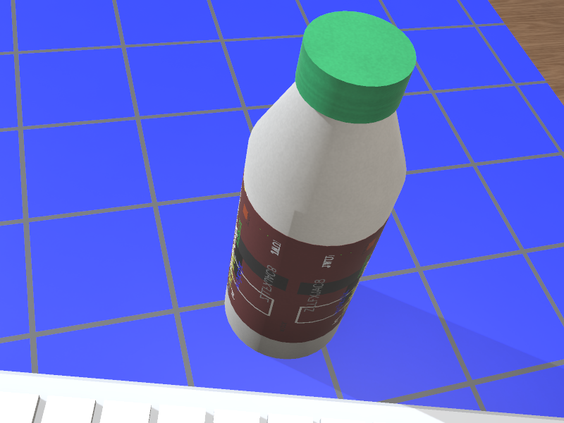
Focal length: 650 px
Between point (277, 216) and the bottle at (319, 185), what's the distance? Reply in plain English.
That's roughly 1.9 centimeters.
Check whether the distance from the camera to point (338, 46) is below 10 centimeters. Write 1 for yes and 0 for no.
0
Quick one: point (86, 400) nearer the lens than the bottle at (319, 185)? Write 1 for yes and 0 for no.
0
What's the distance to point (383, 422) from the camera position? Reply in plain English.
Its depth is about 23.8 centimeters.
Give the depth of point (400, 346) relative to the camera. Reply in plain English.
27.3 centimeters.
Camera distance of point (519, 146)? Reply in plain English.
It's about 35.8 centimeters away.
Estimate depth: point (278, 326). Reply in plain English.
Roughly 24.1 centimeters.
